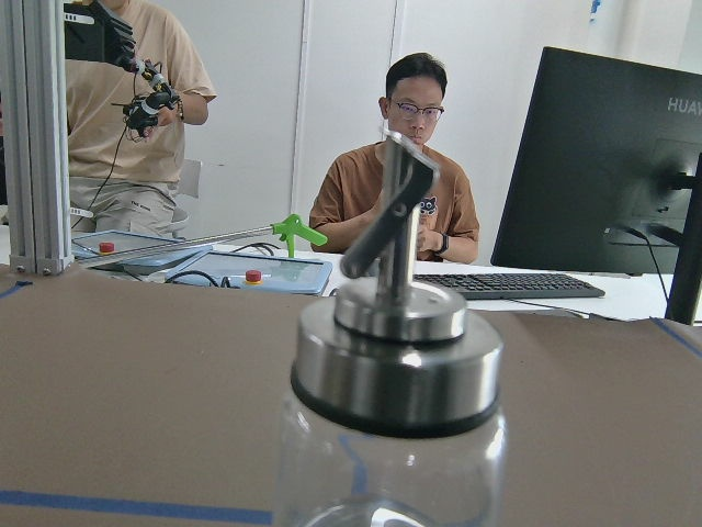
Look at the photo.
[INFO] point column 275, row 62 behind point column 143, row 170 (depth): 74.8 cm
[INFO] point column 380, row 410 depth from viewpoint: 10.6 cm
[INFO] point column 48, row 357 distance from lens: 44.1 cm
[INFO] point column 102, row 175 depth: 161.3 cm
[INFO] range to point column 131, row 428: 35.1 cm
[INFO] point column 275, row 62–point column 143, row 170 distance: 103.9 cm
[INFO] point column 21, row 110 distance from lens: 58.6 cm
